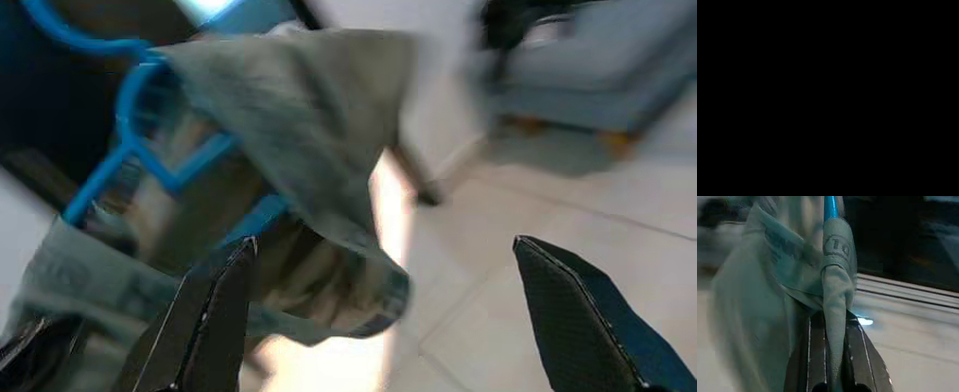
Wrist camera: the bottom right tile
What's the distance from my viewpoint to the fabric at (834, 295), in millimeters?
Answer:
82 millimeters
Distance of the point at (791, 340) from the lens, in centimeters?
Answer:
10.4 centimeters
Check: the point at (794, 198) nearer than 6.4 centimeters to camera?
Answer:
no
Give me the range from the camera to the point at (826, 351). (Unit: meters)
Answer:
0.071 meters
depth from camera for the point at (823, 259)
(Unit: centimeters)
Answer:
9.3 centimeters
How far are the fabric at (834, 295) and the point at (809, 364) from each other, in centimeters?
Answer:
2.7 centimeters
